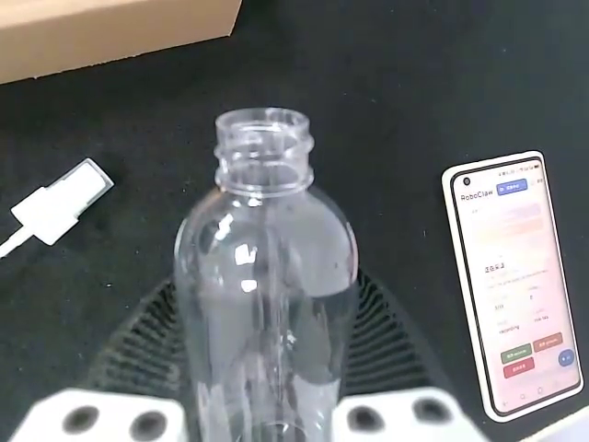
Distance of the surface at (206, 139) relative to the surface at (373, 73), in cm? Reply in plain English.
It comes to 11.0 cm.

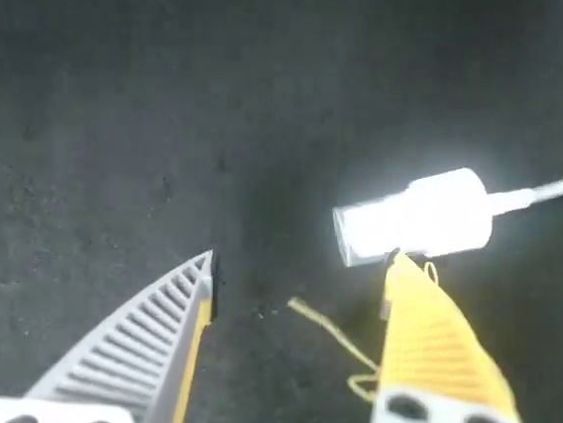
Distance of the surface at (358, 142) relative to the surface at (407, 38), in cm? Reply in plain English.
It comes to 4.2 cm.

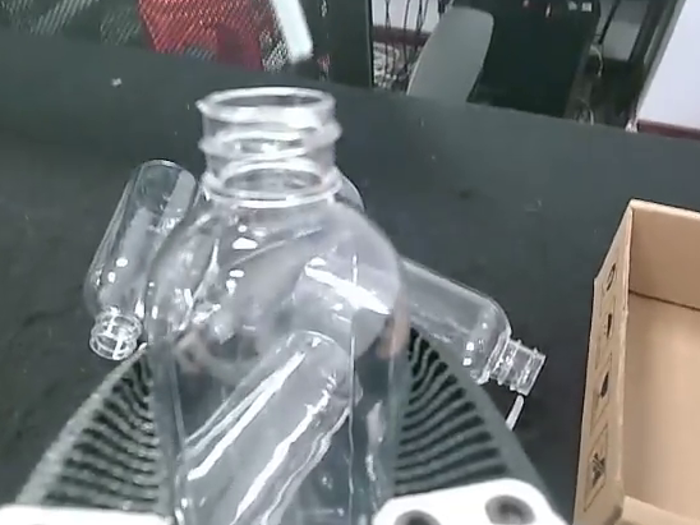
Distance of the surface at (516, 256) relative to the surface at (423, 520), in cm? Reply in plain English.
It comes to 23.6 cm.

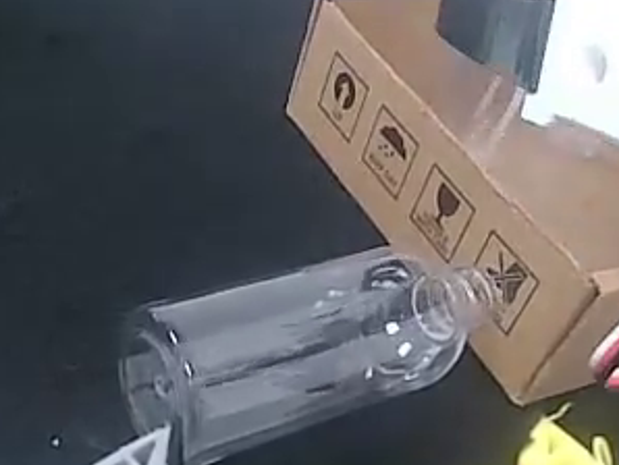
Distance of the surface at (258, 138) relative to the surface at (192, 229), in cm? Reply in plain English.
It comes to 6.4 cm.

